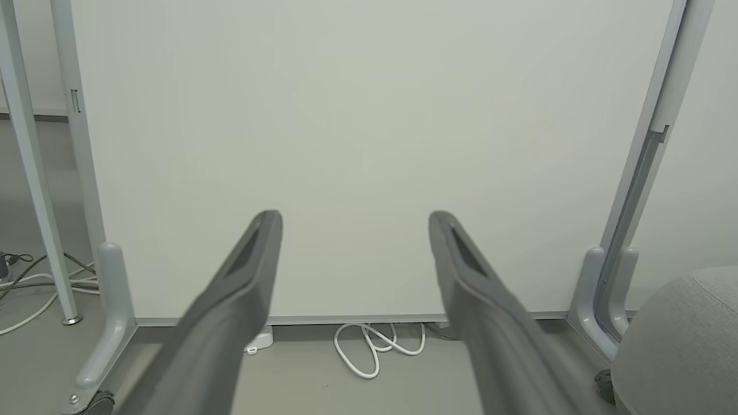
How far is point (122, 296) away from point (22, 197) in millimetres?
1096

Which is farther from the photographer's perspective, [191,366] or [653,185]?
[653,185]

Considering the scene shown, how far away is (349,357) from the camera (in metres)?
0.822

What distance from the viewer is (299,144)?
0.665 meters

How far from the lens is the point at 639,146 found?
29.06 inches

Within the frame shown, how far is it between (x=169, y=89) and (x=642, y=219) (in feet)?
3.065

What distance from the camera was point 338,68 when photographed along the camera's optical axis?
0.623 meters

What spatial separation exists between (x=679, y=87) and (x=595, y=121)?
170mm

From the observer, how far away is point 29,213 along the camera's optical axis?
4.295 ft

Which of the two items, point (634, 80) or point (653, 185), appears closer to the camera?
point (634, 80)

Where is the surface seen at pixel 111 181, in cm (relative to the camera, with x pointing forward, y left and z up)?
(65.7, 44.1, 4.5)

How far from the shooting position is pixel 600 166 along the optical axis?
74.4cm

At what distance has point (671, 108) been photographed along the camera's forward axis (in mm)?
712

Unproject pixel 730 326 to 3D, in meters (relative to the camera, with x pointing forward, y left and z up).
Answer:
(0.466, -0.444, -0.147)

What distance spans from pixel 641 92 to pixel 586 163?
15.6cm

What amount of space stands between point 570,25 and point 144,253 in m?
0.848

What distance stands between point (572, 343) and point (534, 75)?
24.11 inches

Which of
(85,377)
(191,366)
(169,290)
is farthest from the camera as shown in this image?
(169,290)

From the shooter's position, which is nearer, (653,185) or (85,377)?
(85,377)

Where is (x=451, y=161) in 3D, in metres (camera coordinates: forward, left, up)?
(0.707, -0.149, 0.084)

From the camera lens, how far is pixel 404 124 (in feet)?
2.200

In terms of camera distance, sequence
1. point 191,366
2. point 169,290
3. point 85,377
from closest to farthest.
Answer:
point 191,366 < point 85,377 < point 169,290

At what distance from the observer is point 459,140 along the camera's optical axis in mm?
693
